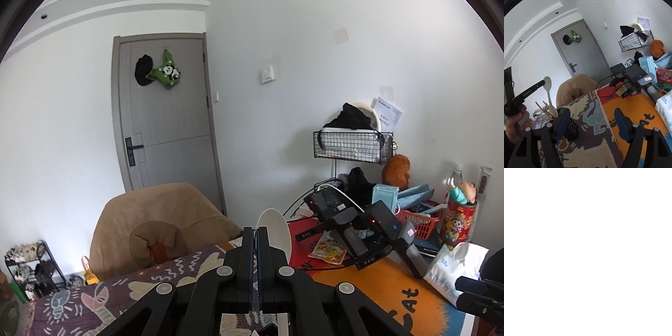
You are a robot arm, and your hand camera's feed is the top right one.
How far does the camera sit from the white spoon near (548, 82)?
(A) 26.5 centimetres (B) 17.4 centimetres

A

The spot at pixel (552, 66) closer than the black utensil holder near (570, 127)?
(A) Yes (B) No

B

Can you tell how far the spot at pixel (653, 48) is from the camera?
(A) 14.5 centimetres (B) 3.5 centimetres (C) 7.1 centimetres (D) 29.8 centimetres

D

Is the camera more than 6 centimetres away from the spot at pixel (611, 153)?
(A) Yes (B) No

A

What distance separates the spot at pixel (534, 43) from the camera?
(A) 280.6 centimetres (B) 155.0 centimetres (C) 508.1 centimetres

B

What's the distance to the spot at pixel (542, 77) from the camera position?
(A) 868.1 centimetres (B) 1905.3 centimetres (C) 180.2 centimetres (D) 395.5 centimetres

C

